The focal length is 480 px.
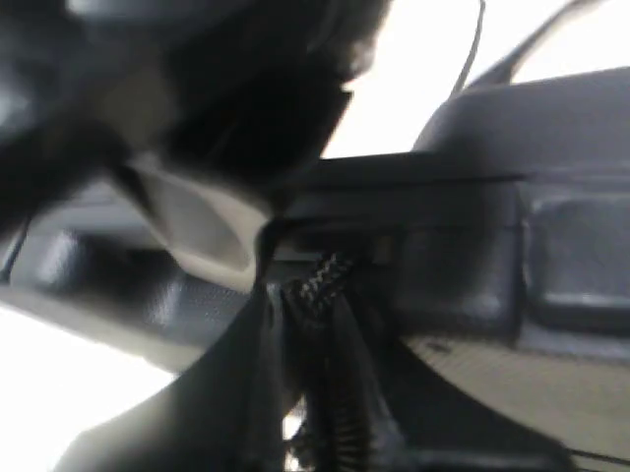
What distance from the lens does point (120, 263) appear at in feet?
0.543

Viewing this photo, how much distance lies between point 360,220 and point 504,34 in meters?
0.332

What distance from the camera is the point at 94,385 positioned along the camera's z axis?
18.37 inches

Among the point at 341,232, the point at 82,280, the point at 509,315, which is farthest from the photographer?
the point at 82,280

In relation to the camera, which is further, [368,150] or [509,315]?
[368,150]

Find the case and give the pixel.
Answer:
[571, 247]

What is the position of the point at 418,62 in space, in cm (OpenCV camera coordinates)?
(9.2, -13.1, 42.2)

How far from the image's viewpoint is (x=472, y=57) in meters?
0.392

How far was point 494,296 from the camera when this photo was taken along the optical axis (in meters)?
0.098

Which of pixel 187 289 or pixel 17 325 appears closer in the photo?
pixel 187 289

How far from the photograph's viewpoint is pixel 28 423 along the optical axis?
0.414 m

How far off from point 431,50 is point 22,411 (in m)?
0.463

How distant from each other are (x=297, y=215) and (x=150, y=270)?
6.8cm

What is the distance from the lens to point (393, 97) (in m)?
0.419

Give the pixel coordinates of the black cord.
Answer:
(330, 280)

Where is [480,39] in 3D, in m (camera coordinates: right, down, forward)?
(0.136, -0.142, 0.397)

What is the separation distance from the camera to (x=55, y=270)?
160 mm

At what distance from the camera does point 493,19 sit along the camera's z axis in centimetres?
39.8
